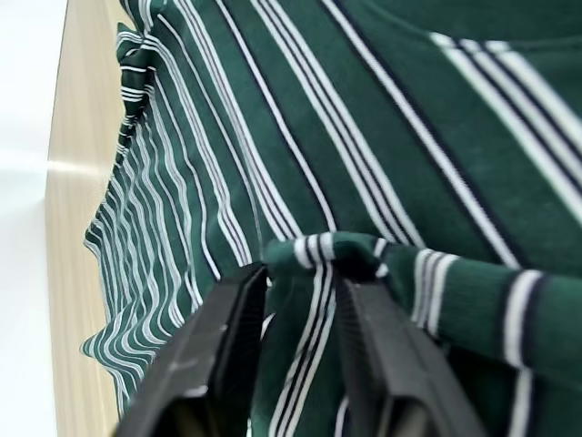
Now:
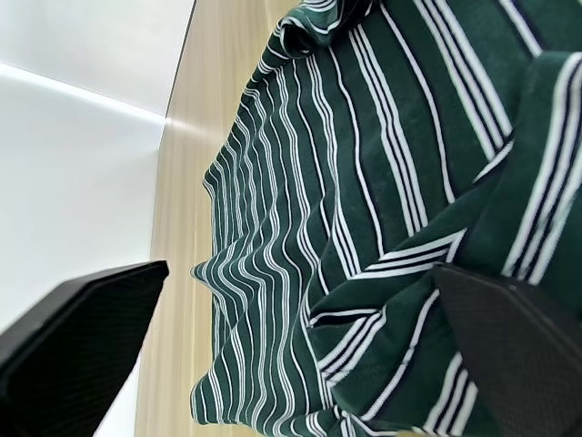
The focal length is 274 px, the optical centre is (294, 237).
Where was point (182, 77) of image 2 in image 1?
[58, 121]
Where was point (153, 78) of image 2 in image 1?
[25, 123]
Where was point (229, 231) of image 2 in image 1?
[118, 296]
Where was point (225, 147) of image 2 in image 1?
[102, 205]
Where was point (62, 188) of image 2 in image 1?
out of view
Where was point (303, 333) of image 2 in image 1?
hidden
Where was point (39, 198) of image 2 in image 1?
out of view
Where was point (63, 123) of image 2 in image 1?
out of view
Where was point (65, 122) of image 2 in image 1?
out of view
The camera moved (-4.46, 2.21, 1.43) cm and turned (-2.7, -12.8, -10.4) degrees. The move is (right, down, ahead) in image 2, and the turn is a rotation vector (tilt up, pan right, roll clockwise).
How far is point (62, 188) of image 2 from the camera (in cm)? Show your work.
In image 1: out of view, so can't triangulate
Estimated depth ≈ 64.3 cm
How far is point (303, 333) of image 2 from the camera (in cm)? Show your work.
In image 1: hidden, so can't triangulate
Estimated depth ≈ 16.1 cm
